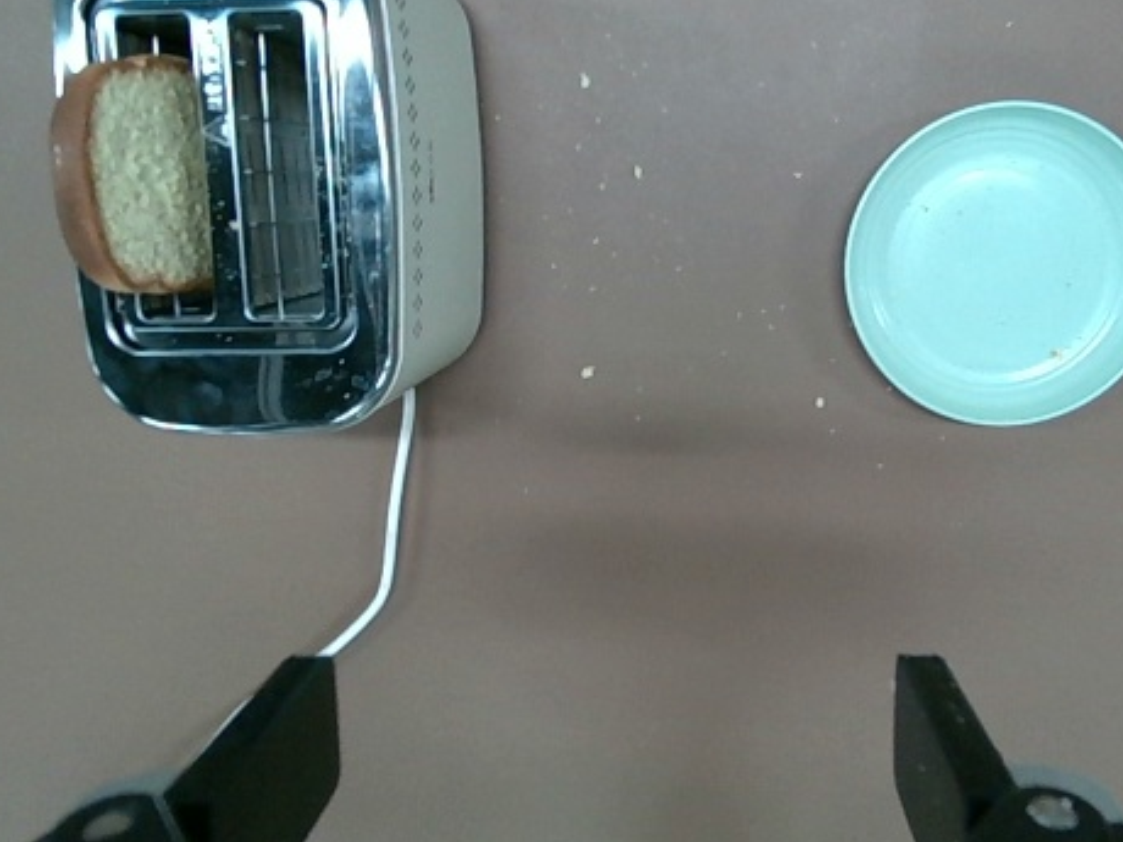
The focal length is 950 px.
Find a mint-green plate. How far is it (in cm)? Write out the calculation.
Position in the image: (1009, 233)
Endpoints: (1008, 101), (1008, 423)
Apparent size = 423 - 101 = 322 px
Physical size: about 19.8 cm
Depth = focal length * physical size / apparent size = 950 * 19.8 / 322 = 58.4 cm
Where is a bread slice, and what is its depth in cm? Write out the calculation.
Position in the image: (130, 186)
Endpoints: (123, 60), (137, 291)
Apparent size = sqrt((137 - 123)^2 + (291 - 60)^2) = 231 px
Physical size: about 9.9 cm
Depth = focal length * physical size / apparent size = 950 * 9.9 / 231 = 40.7 cm
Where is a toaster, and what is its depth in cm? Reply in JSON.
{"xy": [325, 50], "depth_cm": 41.3}
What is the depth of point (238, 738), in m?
0.122
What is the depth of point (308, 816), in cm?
13.9
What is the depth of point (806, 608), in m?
0.630
